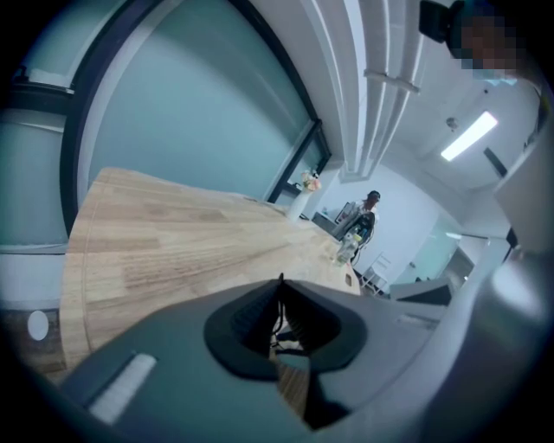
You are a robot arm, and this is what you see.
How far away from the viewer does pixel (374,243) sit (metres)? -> 3.16 meters
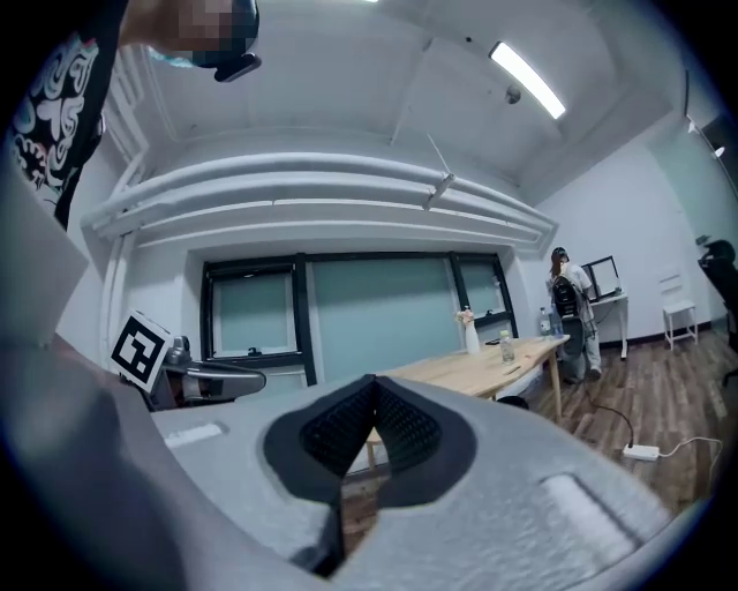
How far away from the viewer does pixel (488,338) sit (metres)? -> 2.22 meters
